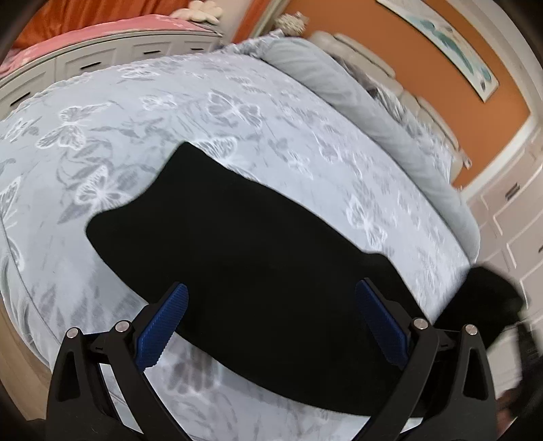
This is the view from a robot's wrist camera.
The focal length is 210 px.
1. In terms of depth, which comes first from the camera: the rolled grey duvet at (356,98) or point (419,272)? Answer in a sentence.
The nearer to the camera, of the rolled grey duvet at (356,98) and point (419,272), is point (419,272).
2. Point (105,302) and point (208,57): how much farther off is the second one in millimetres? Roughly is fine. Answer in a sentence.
The offset in depth of point (208,57) relative to point (105,302) is 437 millimeters.
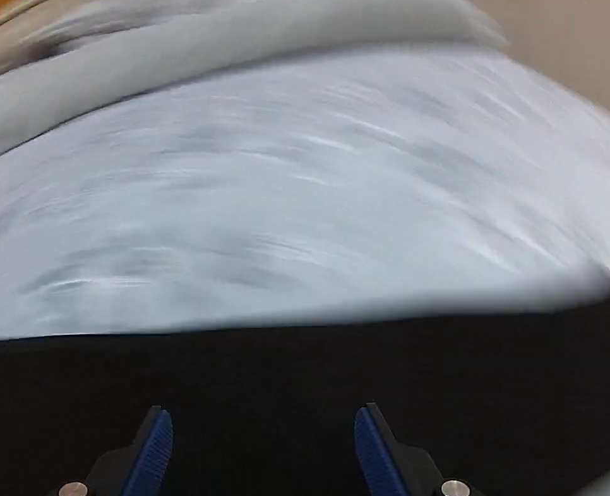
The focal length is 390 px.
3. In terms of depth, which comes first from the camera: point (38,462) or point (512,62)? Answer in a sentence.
The nearer to the camera, of point (38,462) and point (512,62), is point (38,462).
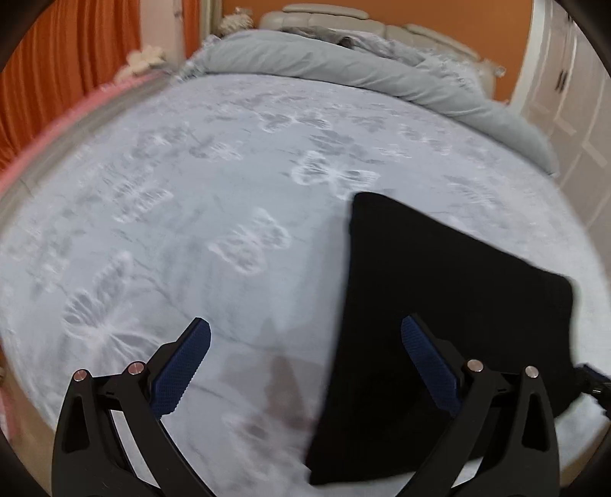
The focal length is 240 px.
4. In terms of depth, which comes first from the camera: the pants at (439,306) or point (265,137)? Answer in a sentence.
The nearer to the camera, of the pants at (439,306) and point (265,137), is the pants at (439,306).
